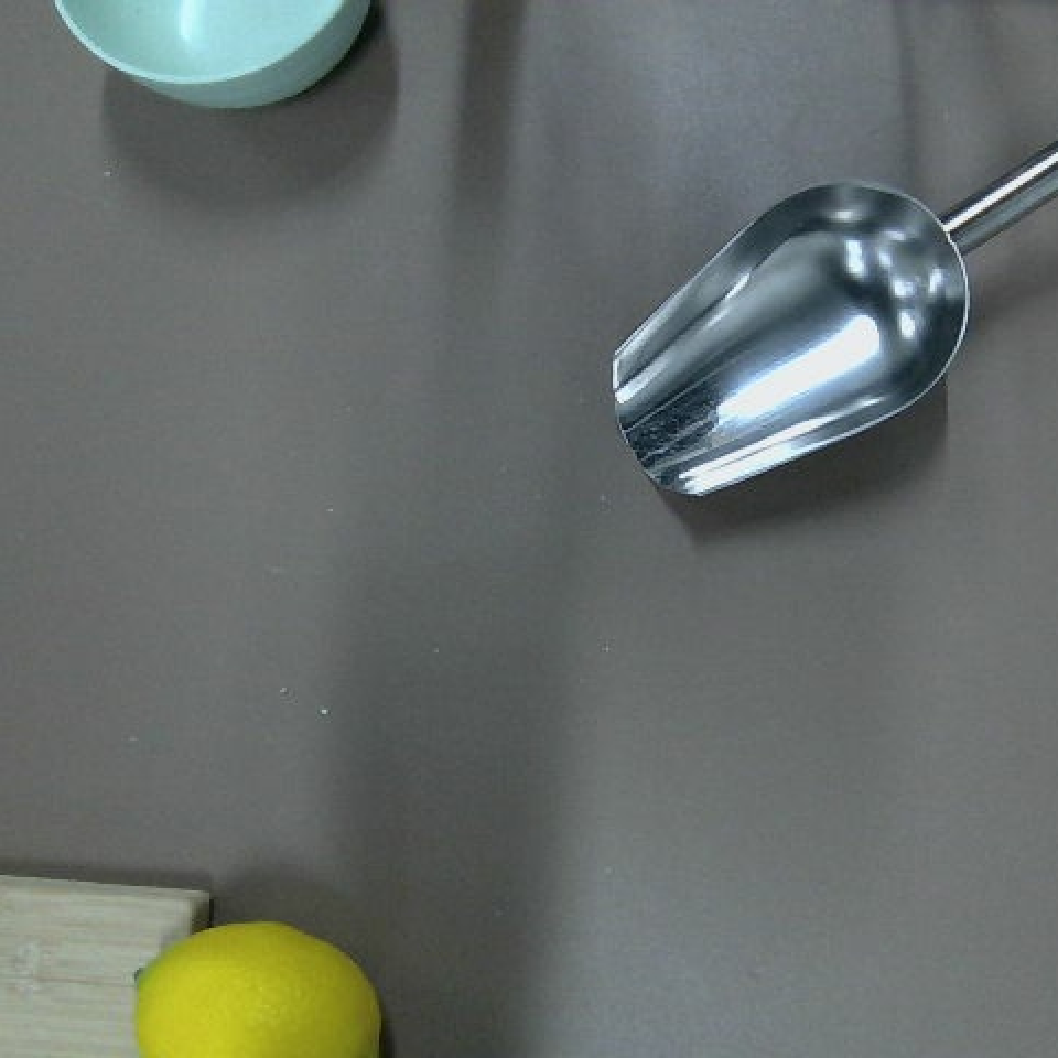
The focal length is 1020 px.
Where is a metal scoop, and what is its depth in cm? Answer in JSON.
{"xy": [823, 320], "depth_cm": 40.3}
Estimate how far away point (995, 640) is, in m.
0.41
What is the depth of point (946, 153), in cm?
44.3
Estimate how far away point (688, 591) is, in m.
0.42
